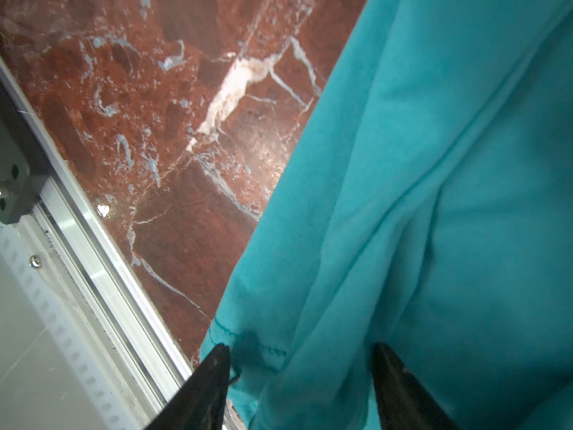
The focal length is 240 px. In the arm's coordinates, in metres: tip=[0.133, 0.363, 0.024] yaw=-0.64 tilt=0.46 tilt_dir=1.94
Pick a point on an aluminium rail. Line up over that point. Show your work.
Aluminium rail: pixel (86, 242)
Where the gripper would land: (306, 334)
Gap right in the image ≈ -0.151 m
Gap up in the image ≈ 0.020 m
Image right, in the arm's axes = (cos(yaw), sin(yaw)) = (cos(-0.64), sin(-0.64)) = (0.802, -0.597)
Image up, in the arm's axes = (-sin(yaw), cos(yaw)) = (0.597, 0.802)
Move = gap right × image right + gap up × image up = -0.151 × (0.802, -0.597) + 0.020 × (0.597, 0.802) = (-0.109, 0.106) m
New position = tip + move = (0.133, 0.363) + (-0.109, 0.106) = (0.024, 0.469) m
Distance to move = √((-0.109)² + 0.106²) = 0.152 m
Lined up already (within 0.02 m)? 0.152 ≥ 0.02, so no
